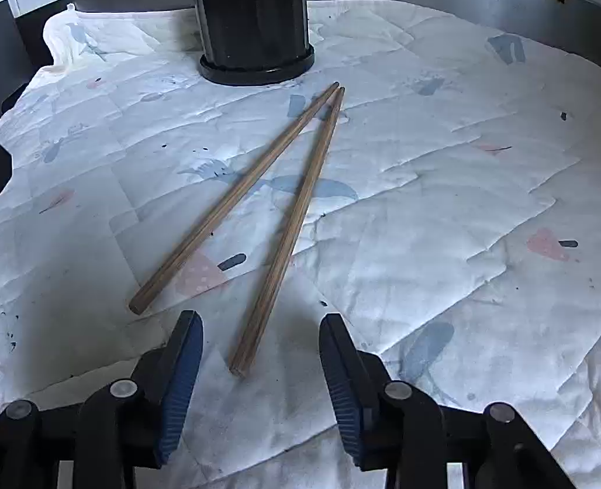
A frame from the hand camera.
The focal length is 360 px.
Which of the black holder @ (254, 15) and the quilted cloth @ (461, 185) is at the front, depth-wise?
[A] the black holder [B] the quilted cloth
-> [B]
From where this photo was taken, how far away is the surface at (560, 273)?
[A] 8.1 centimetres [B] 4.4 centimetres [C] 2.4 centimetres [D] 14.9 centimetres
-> [D]
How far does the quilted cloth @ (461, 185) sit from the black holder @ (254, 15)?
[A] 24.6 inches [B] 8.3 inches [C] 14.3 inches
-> [B]
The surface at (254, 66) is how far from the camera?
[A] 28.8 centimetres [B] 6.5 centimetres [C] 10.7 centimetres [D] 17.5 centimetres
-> [A]
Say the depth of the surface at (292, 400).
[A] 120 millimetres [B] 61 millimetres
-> [A]
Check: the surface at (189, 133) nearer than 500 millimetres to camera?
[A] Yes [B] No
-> [A]
